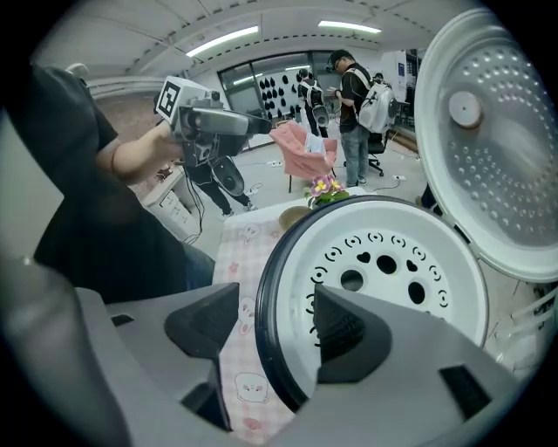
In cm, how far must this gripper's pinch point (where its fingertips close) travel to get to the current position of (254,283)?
27.3

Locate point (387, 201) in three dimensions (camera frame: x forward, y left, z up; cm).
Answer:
(14.5, -14.6, 2.7)

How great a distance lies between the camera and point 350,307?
0.065 m

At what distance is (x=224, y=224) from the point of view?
1.768 ft

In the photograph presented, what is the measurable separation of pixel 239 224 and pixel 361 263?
45.7cm

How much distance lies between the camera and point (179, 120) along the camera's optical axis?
5.81 inches

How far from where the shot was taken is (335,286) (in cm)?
13.3

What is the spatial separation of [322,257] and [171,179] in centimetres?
241.2

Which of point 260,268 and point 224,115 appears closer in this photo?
point 224,115

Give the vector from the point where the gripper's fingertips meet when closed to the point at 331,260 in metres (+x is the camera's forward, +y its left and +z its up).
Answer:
(0.047, -0.074, 0.005)

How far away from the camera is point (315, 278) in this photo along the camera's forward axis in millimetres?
139

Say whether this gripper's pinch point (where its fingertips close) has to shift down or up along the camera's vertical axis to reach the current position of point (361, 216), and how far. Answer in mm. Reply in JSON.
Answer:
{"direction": "up", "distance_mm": 60}

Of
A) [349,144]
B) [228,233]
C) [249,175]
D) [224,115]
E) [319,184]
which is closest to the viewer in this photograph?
[224,115]

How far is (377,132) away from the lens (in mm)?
885

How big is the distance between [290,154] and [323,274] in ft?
5.125

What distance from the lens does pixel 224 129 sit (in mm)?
152

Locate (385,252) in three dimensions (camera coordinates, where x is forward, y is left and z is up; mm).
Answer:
(139, -138, -40)

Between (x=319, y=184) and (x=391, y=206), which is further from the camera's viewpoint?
(x=319, y=184)

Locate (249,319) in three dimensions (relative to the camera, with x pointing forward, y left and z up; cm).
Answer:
(28.2, 7.0, -24.3)

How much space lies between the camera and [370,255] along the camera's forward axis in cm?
14.3

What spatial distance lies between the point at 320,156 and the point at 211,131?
139.0 cm

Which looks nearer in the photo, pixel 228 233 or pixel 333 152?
pixel 228 233

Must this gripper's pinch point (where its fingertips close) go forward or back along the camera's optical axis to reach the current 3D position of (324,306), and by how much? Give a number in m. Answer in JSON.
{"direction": "back", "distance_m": 0.019}

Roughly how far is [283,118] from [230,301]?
15.035 feet

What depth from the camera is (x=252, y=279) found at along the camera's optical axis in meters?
0.353

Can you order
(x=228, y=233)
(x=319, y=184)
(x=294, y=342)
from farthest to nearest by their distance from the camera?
(x=228, y=233)
(x=319, y=184)
(x=294, y=342)

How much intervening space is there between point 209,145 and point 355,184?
68.31 inches
